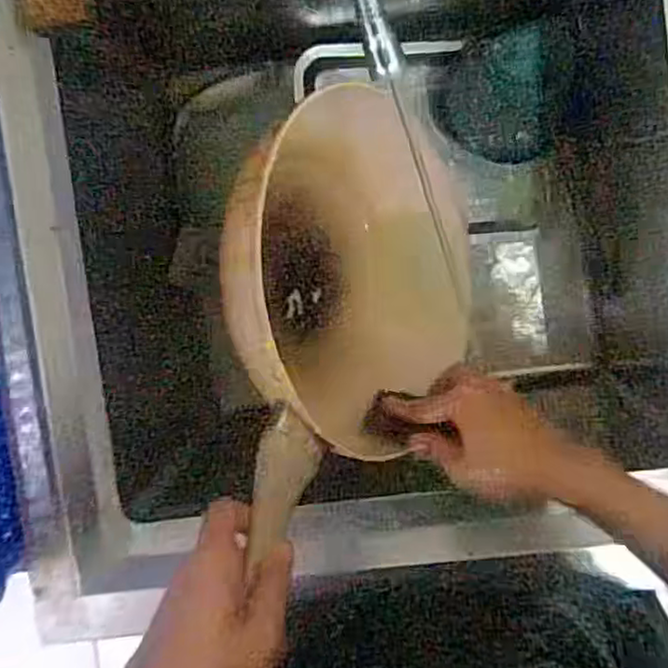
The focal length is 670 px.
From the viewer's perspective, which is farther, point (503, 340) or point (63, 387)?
point (503, 340)

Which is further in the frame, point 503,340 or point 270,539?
point 503,340

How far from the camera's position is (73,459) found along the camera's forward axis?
1.971 feet

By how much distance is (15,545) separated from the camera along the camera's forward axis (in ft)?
2.038

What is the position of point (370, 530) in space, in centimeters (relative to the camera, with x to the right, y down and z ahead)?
(3.4, 17.1, 62.4)

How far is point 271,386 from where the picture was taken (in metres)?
0.459

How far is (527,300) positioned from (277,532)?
1.681ft

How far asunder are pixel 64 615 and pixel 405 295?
1.358 feet

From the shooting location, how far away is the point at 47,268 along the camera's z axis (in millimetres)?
565

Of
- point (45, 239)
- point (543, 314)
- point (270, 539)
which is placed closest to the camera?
point (270, 539)

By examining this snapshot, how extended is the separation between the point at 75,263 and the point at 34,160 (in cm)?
9.1

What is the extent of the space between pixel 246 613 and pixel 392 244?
374 millimetres

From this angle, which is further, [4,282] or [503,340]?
[503,340]

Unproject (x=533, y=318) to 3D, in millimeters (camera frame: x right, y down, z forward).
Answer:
(255, -24, 842)

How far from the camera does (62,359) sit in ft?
1.899

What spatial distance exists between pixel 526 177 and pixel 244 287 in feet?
1.528

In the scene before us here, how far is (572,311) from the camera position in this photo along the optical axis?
0.814m

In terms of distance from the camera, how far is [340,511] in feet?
2.058

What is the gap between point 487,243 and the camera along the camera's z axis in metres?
0.811

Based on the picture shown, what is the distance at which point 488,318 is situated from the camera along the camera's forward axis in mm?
847

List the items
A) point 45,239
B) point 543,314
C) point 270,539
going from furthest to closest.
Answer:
point 543,314
point 45,239
point 270,539

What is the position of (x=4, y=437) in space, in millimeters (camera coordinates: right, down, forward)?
(-285, 84, 607)

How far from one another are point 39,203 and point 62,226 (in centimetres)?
2.5
